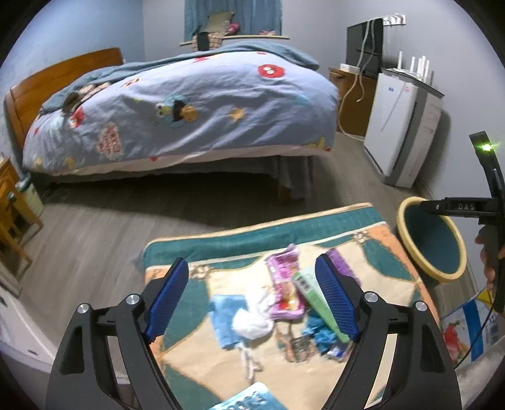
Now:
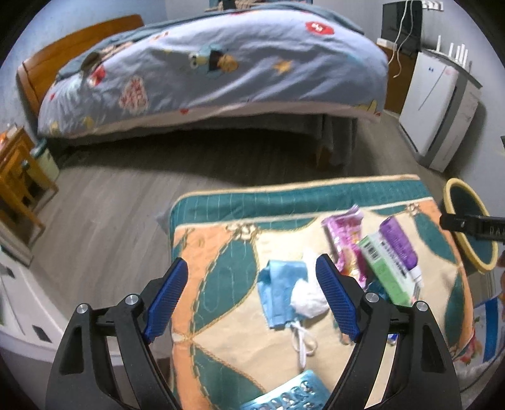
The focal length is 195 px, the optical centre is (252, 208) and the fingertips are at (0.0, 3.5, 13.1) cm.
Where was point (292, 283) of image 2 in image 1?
[234, 312]
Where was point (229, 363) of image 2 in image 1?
[192, 376]
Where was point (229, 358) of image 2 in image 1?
[192, 371]
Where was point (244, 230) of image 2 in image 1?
[200, 270]
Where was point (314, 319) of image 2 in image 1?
[257, 340]
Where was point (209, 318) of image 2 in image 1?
[174, 340]
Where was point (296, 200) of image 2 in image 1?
[242, 242]
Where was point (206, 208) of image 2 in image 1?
[169, 253]
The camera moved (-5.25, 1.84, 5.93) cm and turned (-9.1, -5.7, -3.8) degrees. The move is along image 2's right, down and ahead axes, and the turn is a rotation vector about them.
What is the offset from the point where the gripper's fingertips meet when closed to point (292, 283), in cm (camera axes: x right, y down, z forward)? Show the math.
Match in image 1: (234, 312)
Lens distortion: too large to triangulate
Depth by eye: about 20.0 cm
Right of the camera: about 4.4 cm
Down from the camera: about 8.3 cm
From the fingertips = (right, down, depth) - fingertips = (4.4, 8.3, 20.0) - (0.0, 3.5, 13.1) = (4.4, 4.8, 6.9) cm
Between the fingers? no
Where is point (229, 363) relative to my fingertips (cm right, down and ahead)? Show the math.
Match in image 1: (192, 376)
Lens distortion: too large to triangulate
Depth by eye: about 17.1 cm
Right of the camera: about -2.6 cm
Down from the camera: about 17.9 cm
From the fingertips = (right, down, depth) - fingertips = (-2.6, 17.9, 17.1) - (0.0, 3.5, 13.1) = (-2.6, 14.4, 4.0) cm
Between the fingers? no
